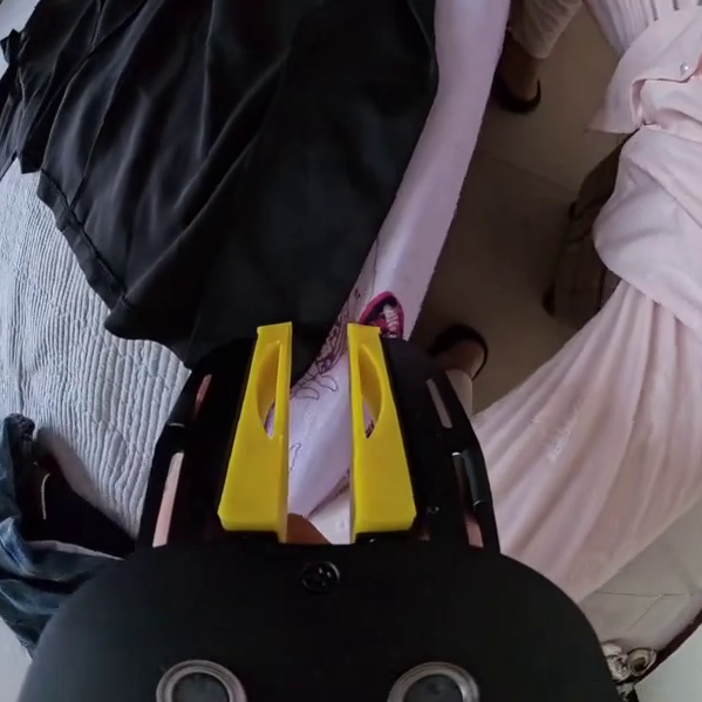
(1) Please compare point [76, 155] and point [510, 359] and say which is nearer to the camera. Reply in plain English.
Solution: The closer one is point [76, 155].
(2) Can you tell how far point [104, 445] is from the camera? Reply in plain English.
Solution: Around 23.2 cm.
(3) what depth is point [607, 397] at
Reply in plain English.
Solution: Roughly 17.9 cm.
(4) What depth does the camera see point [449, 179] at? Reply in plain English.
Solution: Estimated at 17.2 cm.
